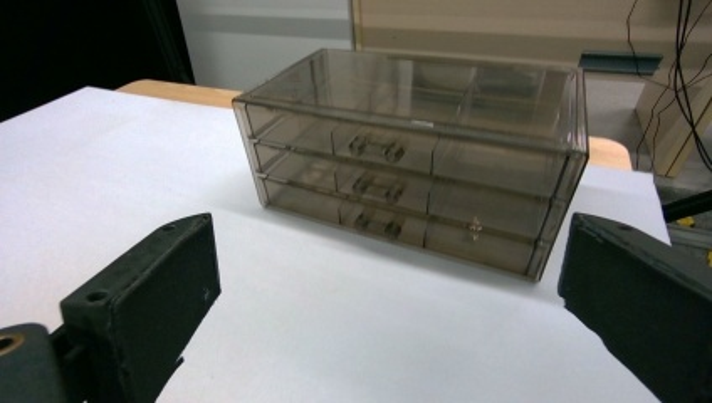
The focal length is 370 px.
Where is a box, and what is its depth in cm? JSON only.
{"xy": [418, 150], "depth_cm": 22.6}
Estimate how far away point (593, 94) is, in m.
1.830
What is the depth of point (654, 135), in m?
1.324
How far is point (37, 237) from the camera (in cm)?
32.3
